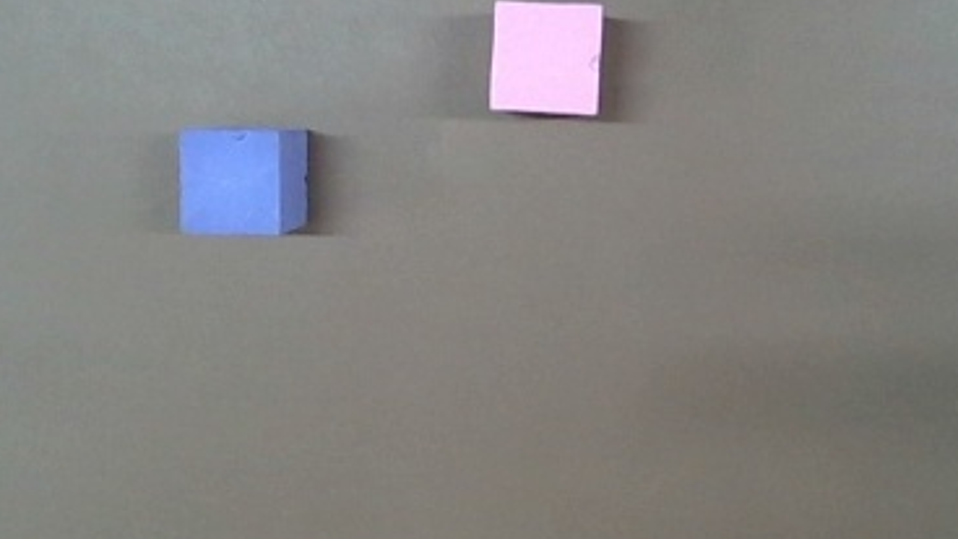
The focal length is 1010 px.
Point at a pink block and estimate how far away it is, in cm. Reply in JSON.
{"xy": [547, 45], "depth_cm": 55.4}
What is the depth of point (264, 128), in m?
0.63
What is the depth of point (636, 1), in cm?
60.9
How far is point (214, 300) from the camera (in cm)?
64.5
